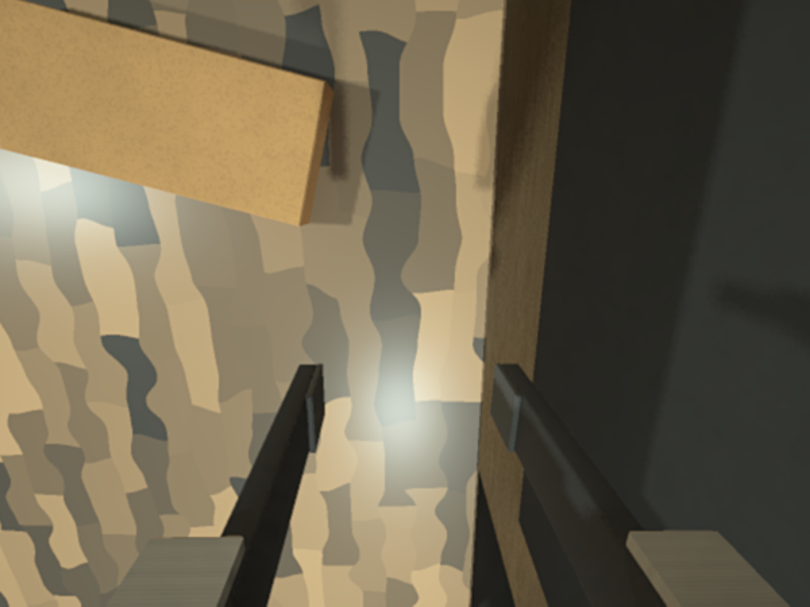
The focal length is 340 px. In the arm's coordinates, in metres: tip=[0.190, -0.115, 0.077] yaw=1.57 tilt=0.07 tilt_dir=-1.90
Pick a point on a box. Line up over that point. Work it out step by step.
Box: pixel (157, 111)
Spot straight below the gripper: (407, 308)
Error right in the picture: about -0.139 m
Error up in the picture: about 0.118 m
Picture right, in the arm's axes = (cos(yaw), sin(yaw)) = (cos(1.57), sin(1.57)) = (0.001, 1.000)
Picture up, in the arm's axes = (-sin(yaw), cos(yaw)) = (-1.000, 0.001)
Move = error right * picture right + error up * picture up = -0.139 * (0.001, 1.000) + 0.118 * (-1.000, 0.001) = (-0.118, -0.139) m
Target = tip + move = (0.190, -0.115) + (-0.118, -0.139) = (0.072, -0.254) m
Distance to move = sqrt((-0.118)^2 + (-0.139)^2) = 0.182 m
Lined up to begin with (within 0.02 m)? 0.182 >= 0.02, so no
